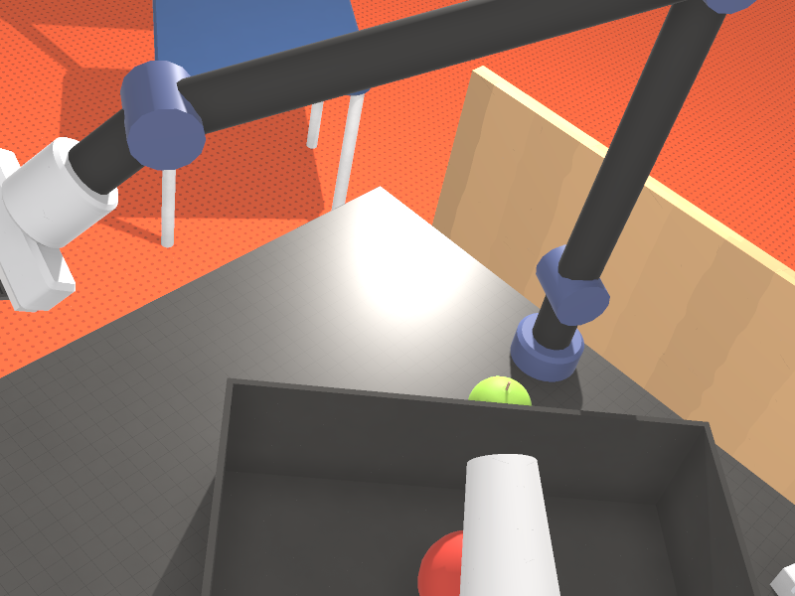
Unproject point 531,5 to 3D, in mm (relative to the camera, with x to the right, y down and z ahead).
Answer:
(93, -204, 719)

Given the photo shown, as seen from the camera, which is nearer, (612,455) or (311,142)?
(612,455)

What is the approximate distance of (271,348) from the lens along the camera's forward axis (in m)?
1.00

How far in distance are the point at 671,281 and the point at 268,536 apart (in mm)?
552

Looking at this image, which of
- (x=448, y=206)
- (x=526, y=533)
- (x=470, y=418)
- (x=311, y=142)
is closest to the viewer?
(x=526, y=533)

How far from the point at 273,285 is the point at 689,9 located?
49.5cm

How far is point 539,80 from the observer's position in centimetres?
311.7

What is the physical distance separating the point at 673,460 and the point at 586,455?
7.7cm

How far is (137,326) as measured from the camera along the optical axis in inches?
38.84

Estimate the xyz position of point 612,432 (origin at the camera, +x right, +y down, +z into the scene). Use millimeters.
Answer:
(180, 112, 861)

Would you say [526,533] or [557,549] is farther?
[557,549]

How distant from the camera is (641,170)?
2.816ft

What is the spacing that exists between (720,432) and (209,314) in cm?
60.2

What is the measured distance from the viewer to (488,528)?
0.72m

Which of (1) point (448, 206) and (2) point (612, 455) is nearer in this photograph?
(2) point (612, 455)

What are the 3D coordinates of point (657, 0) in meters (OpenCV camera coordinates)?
(0.186, -0.213, 0.736)

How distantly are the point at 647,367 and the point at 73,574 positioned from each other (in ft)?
2.32

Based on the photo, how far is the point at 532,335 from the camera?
3.349 ft

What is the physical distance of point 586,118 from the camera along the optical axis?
3016mm

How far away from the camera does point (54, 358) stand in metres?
0.94

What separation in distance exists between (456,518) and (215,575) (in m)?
0.21

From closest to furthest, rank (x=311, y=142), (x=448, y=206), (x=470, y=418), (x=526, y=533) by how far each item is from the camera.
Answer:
(x=526, y=533) → (x=470, y=418) → (x=448, y=206) → (x=311, y=142)

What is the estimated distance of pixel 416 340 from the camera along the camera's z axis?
1.04 m
